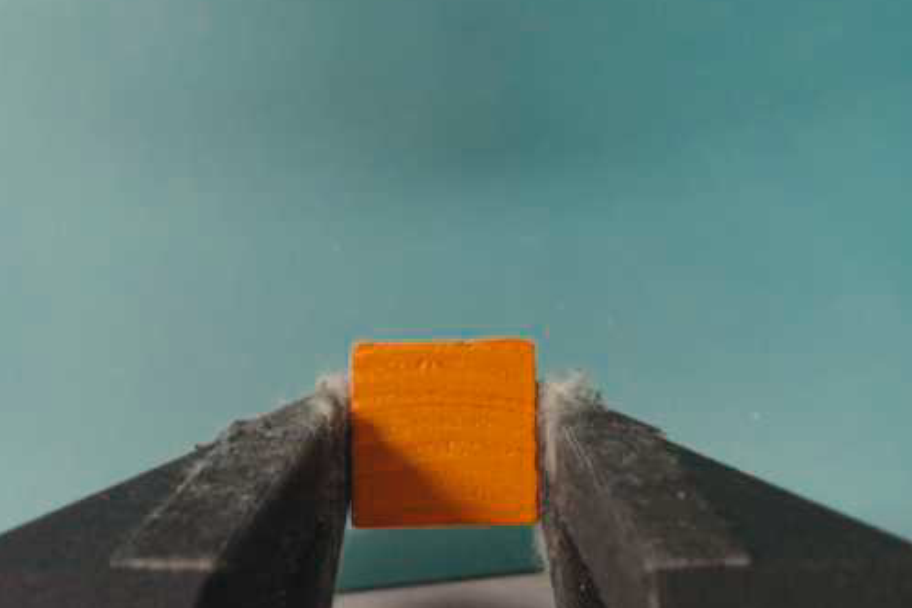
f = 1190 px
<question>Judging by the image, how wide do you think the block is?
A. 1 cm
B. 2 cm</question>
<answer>B</answer>
